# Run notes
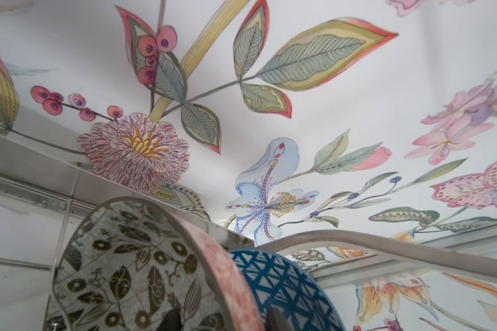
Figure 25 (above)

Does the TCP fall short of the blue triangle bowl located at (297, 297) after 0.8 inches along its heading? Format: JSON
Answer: {"answer": true}
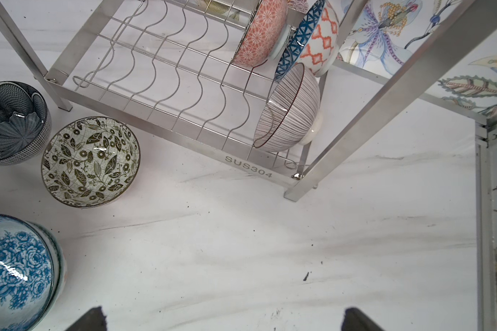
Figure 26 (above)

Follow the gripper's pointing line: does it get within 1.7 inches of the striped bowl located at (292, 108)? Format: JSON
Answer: {"answer": false}
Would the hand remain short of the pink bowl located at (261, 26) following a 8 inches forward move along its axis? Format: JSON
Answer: {"answer": true}
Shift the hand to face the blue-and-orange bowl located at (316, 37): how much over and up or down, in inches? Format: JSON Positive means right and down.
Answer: {"right_in": 5.0, "down_in": -4.1}
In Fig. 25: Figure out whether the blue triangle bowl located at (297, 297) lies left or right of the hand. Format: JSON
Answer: {"answer": "right"}
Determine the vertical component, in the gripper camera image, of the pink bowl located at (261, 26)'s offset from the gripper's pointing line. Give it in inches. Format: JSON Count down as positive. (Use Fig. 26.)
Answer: {"down_in": -4.6}
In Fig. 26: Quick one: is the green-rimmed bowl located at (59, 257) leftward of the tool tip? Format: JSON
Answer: {"answer": true}
